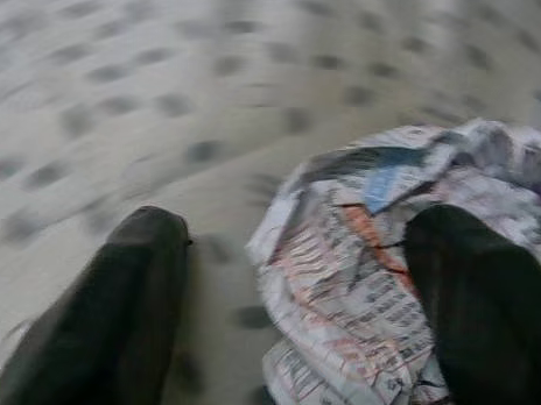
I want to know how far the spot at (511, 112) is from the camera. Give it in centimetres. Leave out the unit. 13.7
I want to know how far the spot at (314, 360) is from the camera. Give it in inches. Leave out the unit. 3.4
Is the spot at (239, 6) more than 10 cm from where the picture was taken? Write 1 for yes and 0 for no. 1
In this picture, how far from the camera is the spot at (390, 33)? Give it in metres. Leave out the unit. 0.143
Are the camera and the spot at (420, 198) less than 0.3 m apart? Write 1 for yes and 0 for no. 1
